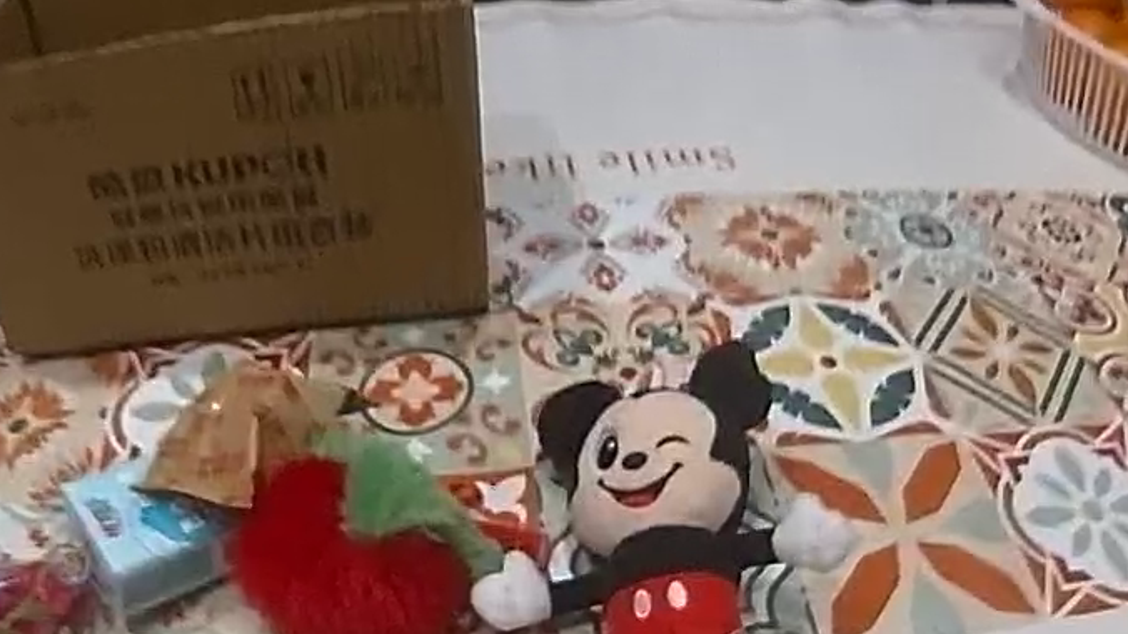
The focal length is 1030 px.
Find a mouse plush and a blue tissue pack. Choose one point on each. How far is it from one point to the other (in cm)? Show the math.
Mouse plush: pixel (663, 538), depth ≈ 32.5 cm
Blue tissue pack: pixel (134, 538), depth ≈ 33.9 cm
Offset across the image ≈ 17.7 cm
Depth offset = 33.9 - 32.5 = 1.4 cm
Total distance = √(offset across the image² + depth offset²) = √(17.7² + 1.4²) = 17.8 cm
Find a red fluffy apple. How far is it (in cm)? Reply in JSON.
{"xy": [354, 564], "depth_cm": 31.2}
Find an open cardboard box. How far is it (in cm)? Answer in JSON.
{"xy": [214, 155], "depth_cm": 39.5}
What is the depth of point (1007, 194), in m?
0.531
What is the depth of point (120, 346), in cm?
46.3
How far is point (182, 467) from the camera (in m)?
0.345
